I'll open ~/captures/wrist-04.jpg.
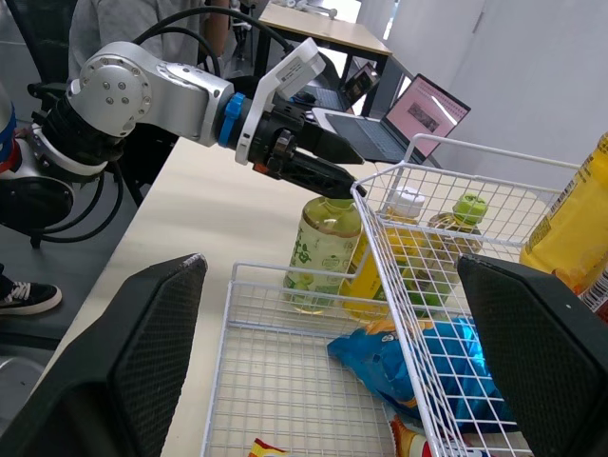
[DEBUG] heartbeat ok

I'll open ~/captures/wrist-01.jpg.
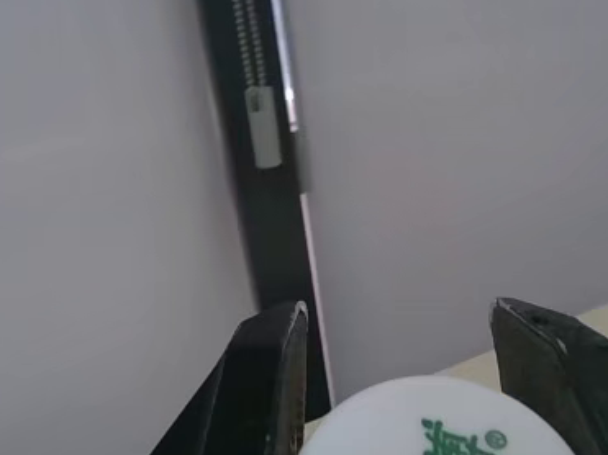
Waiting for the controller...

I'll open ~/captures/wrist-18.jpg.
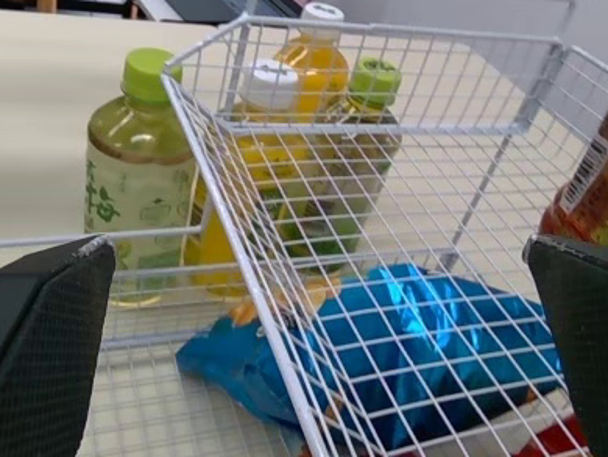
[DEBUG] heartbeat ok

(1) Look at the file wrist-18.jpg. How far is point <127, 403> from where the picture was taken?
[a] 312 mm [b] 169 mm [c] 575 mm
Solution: a
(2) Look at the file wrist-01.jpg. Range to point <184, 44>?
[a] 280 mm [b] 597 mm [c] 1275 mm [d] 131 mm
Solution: b
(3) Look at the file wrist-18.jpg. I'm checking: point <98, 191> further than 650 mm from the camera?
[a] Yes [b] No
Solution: b
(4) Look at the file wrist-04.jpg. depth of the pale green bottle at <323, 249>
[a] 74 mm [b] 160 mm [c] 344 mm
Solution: c
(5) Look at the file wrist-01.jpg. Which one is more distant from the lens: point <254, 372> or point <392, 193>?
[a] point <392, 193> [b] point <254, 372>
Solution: a
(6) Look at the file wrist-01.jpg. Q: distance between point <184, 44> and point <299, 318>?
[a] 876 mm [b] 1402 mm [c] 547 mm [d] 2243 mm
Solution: c
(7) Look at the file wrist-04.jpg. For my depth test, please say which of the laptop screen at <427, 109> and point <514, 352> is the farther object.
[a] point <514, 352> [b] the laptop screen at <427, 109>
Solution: b
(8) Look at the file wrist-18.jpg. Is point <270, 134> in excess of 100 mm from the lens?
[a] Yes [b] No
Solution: a
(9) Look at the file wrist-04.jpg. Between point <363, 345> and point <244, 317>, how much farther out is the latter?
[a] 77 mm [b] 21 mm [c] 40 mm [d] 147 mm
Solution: a
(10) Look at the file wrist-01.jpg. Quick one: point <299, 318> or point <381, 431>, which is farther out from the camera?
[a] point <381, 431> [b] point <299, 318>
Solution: b
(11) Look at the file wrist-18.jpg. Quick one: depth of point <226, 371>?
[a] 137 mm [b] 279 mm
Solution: b
